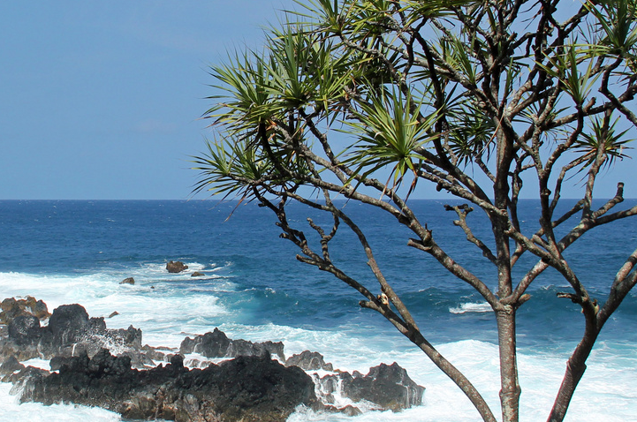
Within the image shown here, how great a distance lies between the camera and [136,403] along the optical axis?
18437mm

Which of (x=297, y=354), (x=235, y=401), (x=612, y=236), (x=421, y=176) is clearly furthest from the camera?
(x=612, y=236)

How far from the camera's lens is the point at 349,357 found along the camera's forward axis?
24.6 m

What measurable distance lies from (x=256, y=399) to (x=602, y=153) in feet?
39.3

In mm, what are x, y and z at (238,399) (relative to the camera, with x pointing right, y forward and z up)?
(-1714, 17947, -3945)

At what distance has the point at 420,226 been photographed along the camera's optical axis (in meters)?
7.36

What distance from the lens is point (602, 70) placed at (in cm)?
693

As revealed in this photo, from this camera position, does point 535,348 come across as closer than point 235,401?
No

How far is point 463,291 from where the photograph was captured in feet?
136

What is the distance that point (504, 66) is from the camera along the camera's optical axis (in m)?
7.56

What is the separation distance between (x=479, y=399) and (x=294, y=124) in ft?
9.59

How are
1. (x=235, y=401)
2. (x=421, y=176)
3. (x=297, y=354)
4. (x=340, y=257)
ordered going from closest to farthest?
1. (x=421, y=176)
2. (x=235, y=401)
3. (x=297, y=354)
4. (x=340, y=257)

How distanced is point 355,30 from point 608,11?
1962mm

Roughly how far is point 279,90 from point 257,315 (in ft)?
85.9

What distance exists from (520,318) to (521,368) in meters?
10.1

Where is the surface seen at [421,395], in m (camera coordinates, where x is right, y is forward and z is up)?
(2.20, 19.38, -4.05)

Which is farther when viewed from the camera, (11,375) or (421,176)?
(11,375)

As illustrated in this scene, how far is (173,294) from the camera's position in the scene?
3811cm

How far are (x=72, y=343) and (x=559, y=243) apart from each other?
1998 cm

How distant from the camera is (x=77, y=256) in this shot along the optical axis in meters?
58.0

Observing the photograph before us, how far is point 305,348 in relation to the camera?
26408 millimetres

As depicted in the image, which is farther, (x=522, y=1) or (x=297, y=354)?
(x=297, y=354)

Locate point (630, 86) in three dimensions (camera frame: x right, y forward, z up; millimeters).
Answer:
(2430, 7129, 996)
